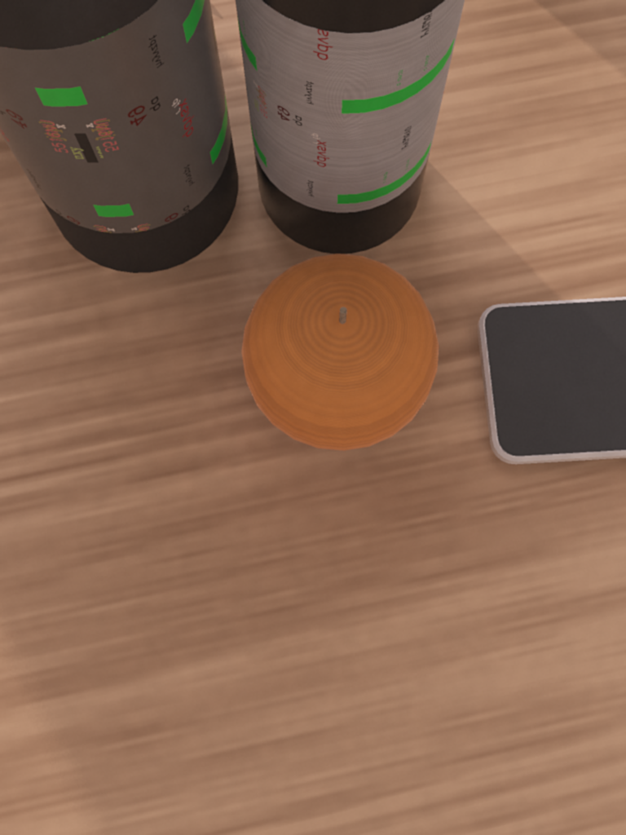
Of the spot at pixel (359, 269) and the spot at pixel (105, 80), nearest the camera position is the spot at pixel (105, 80).
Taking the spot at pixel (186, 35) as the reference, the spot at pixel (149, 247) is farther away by 9.8 cm.
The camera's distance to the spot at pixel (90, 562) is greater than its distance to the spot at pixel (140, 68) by 9.6 cm.
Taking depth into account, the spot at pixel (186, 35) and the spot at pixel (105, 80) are 3.1 cm apart.
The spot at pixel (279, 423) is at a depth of 34.4 cm.
